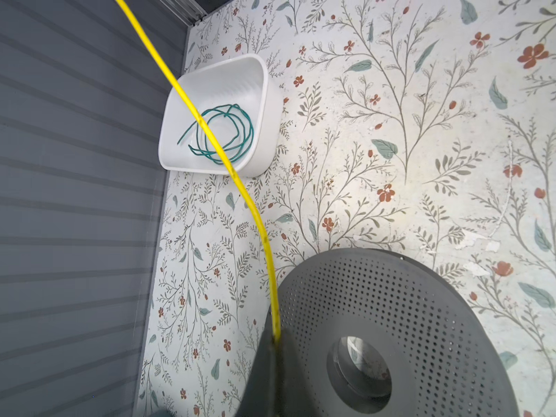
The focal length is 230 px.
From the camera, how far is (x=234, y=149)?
0.41 m

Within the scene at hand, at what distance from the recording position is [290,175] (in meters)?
0.34

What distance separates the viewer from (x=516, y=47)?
219 mm

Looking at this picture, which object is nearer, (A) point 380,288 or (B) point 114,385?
(A) point 380,288

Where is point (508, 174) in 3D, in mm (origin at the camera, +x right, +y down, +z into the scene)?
(206, -29, 211)

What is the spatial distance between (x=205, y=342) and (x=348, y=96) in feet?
1.38

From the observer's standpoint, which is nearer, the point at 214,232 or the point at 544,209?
the point at 544,209

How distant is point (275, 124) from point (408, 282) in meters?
0.25

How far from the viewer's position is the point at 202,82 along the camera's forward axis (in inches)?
16.44

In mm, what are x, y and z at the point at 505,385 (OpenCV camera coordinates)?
(144, 104, 149)

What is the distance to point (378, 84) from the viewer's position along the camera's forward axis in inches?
11.27

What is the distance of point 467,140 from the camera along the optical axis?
231mm

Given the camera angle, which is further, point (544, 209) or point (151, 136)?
point (151, 136)

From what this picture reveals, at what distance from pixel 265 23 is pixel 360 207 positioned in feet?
1.15

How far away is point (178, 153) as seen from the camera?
44.7cm

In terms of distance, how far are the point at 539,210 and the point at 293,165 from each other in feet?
0.82

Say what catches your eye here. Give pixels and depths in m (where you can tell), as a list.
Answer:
- dark perforated disc (411, 307): 0.186 m
- yellow cable (214, 144)

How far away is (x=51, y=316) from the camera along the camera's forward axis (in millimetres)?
409
